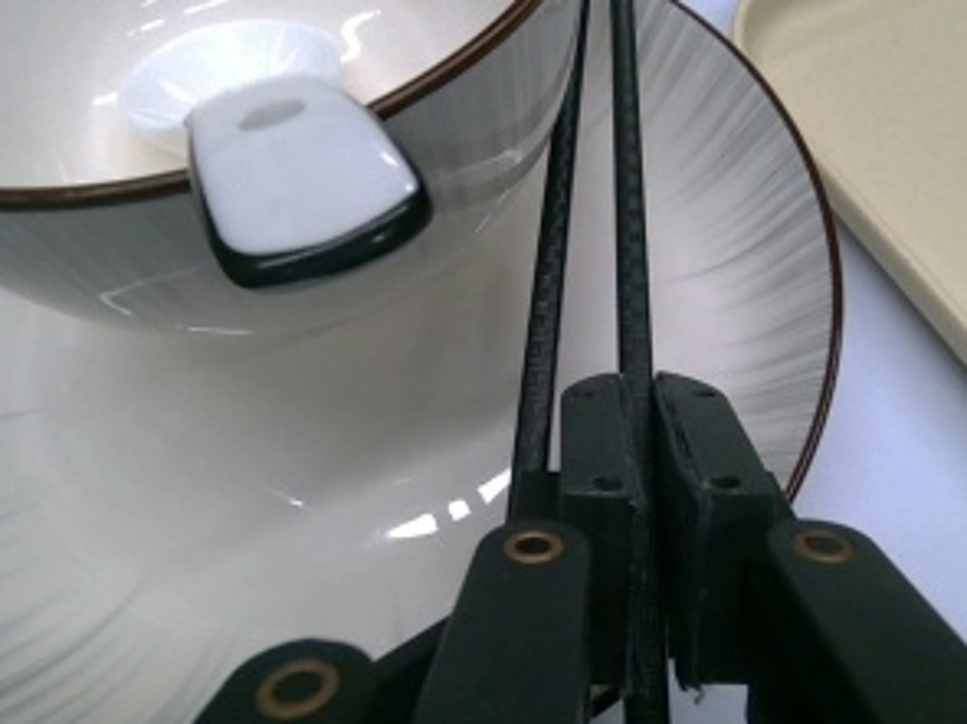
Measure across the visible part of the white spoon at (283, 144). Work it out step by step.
True size ~ 1.7 cm
Endpoints: (197, 200), (354, 99)
Size in the image = sqrt((354 - 197)**2 + (200 - 99)**2) = 187 px
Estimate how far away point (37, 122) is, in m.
0.123
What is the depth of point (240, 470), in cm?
13.2
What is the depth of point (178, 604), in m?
0.119
